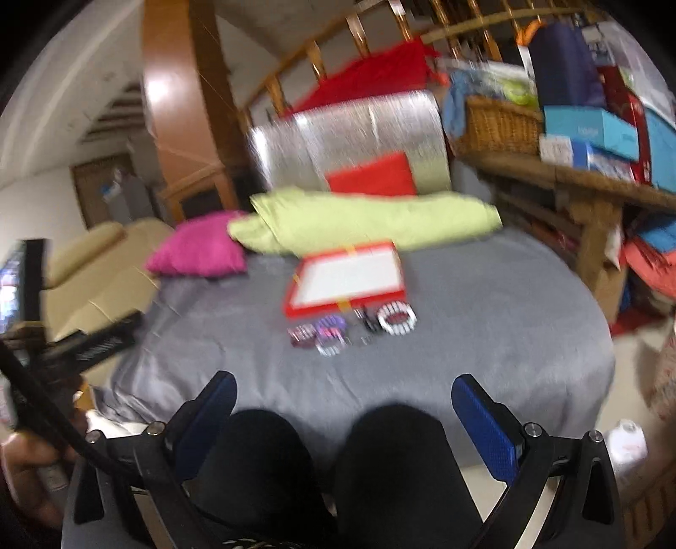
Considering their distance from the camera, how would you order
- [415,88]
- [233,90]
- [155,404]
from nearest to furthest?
[155,404], [415,88], [233,90]

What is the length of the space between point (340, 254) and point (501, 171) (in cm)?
61.4

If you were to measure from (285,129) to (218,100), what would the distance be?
0.447 m

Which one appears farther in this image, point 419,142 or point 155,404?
point 419,142

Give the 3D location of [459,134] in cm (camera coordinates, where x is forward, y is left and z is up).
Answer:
(69.0, -39.7, 55.2)

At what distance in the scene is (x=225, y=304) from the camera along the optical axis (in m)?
0.679

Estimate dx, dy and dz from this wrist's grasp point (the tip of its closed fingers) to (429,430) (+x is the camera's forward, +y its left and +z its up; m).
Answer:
(0.138, -0.102, -0.123)

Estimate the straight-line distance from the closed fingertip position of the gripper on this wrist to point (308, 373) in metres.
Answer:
0.301

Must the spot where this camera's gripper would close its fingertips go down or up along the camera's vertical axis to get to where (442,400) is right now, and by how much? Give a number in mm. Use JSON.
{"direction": "down", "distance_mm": 106}

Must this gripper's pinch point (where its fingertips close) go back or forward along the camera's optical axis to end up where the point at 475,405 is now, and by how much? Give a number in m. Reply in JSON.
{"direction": "back", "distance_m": 0.045}

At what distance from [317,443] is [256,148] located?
133.1 cm

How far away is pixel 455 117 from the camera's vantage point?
0.663m

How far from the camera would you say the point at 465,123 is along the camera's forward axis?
0.675m

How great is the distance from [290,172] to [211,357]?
41.32 inches

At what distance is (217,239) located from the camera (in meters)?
0.817

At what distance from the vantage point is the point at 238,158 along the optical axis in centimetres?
113.4

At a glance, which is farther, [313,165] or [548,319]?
[313,165]

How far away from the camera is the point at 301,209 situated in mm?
772

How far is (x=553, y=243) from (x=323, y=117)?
1.180 m

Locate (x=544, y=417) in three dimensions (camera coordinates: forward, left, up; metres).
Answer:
(0.248, -0.280, -0.168)

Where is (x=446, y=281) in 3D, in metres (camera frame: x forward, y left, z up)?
(0.522, -0.222, 0.032)

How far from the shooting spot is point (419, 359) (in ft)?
1.238

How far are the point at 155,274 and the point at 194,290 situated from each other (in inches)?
8.18

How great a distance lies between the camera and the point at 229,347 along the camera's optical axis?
1.671 feet

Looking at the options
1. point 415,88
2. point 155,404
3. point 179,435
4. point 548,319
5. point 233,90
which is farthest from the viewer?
point 233,90

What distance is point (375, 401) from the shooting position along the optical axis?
34.5 centimetres
